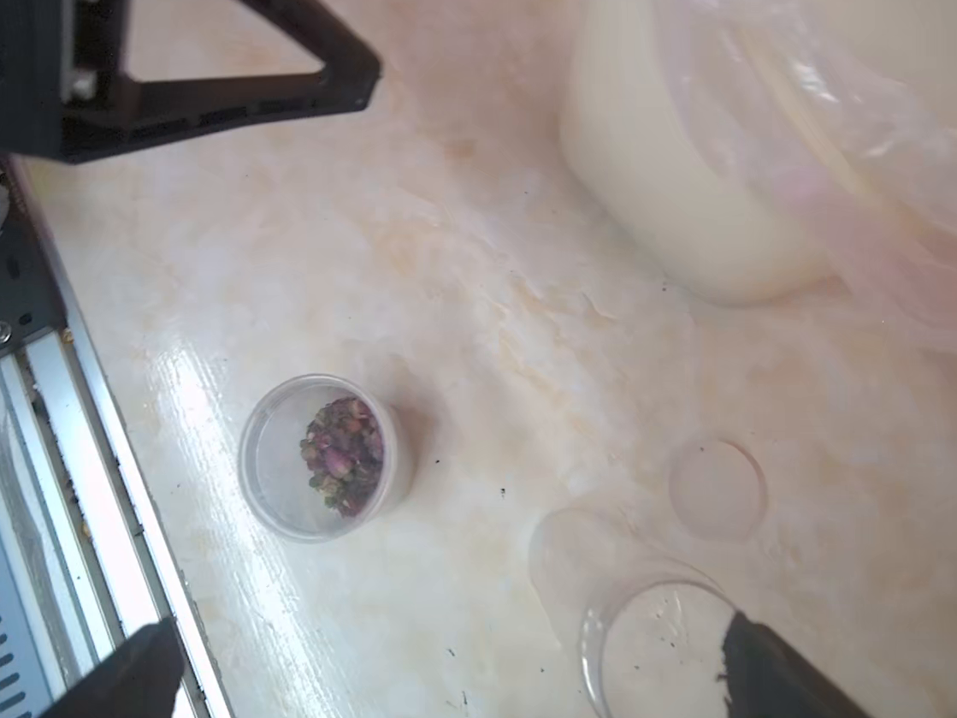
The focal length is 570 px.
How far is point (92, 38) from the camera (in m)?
0.122
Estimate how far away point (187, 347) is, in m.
0.374
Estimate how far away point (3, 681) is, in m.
0.337
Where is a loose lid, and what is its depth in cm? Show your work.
Position in the image: (719, 492)
Edges: (666, 484), (768, 494)
Size in pixels = √((768 − 666)² + (494 − 484)²) = 102 px
True size ≈ 6.1 cm
Distance = focal length × true size / size in pixels = 570 × 6.1 / 102 = 34.1 cm
